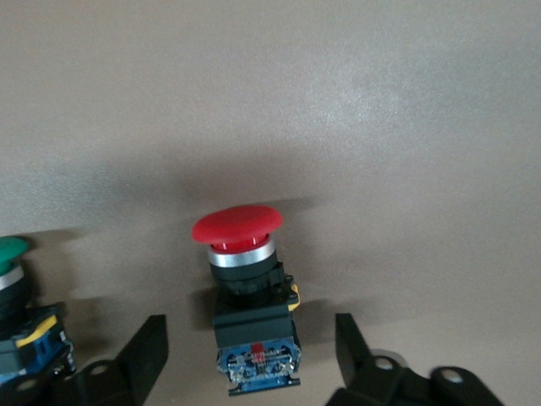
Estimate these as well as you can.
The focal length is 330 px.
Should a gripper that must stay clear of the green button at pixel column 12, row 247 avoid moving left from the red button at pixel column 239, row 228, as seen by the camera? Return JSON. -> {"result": "yes"}
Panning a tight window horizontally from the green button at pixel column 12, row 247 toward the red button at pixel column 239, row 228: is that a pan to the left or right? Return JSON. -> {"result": "right"}
